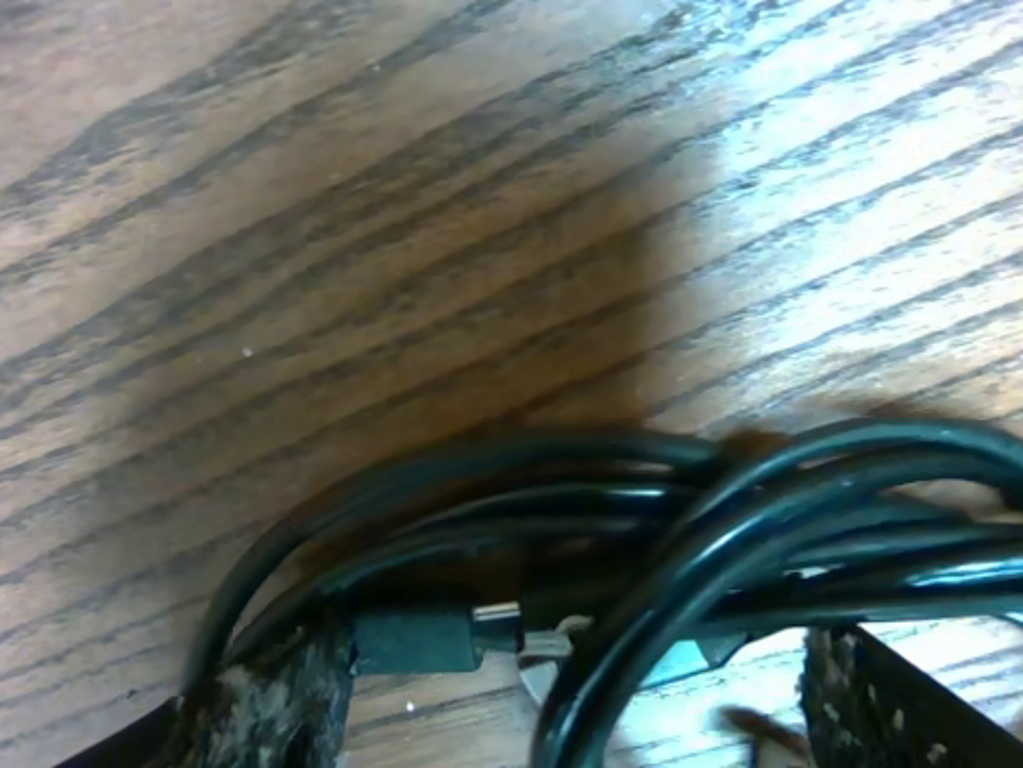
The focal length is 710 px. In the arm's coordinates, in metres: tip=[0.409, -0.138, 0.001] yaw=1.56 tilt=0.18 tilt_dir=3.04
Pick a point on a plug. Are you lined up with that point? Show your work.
Plug: at (455, 638)
Spot straight below the gripper: (576, 640)
Offset right in the image ≈ -0.016 m
Offset up in the image ≈ -0.002 m
Image right, in the arm's axes = (cos(yaw), sin(yaw)) = (cos(1.56), sin(1.56)) = (0.011, 1.000)
Image up, in the arm's axes = (-sin(yaw), cos(yaw)) = (-1.000, 0.011)
Move = offset right × image right + offset up × image up = -0.016 × (0.011, 1.000) + (-0.002) × (-1.000, 0.011) = (0.002, -0.016) m
New position = tip + move = (0.409, -0.138) + (0.002, -0.016) = (0.411, -0.154) m
Length of the move = √(0.002² + (-0.016)²) = 0.016 m
Lined up (within 0.02 m)? 0.016 < 0.02, so yes
